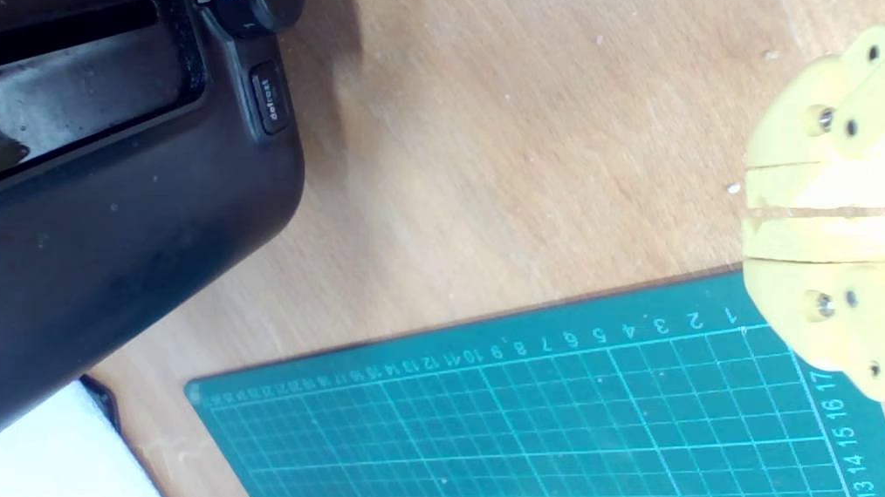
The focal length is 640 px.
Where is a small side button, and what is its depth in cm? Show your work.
Position in the image: (268, 82)
Edge pixels: (264, 64), (279, 131)
Size in pixels = √((279 − 264)² + (131 − 64)²) = 69 px
Physical size ≈ 2.9 cm
Depth = focal length × physical size ÷ size in pixels = 640 × 2.9 ÷ 69 = 26.9 cm
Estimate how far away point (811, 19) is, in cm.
22.2
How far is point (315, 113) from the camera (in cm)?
34.7
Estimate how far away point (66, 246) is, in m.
0.207
